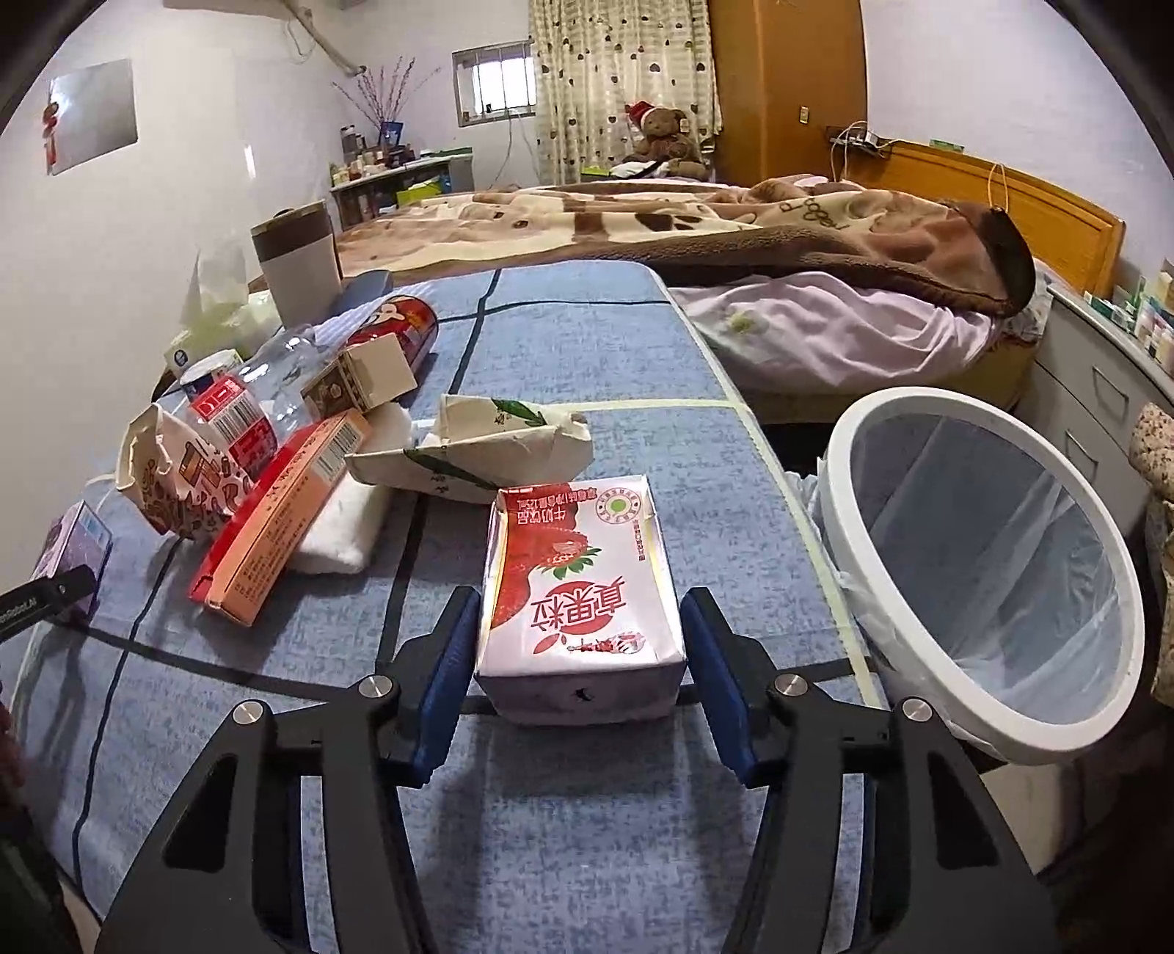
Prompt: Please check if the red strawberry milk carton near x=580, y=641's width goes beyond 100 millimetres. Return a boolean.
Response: false

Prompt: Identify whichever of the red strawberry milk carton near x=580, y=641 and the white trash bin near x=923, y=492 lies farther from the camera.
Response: It's the white trash bin.

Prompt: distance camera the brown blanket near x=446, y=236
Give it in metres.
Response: I'd estimate 0.855 metres.

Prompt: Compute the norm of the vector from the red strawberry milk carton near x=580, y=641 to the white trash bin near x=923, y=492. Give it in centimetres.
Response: Straight line: 29.5 centimetres.

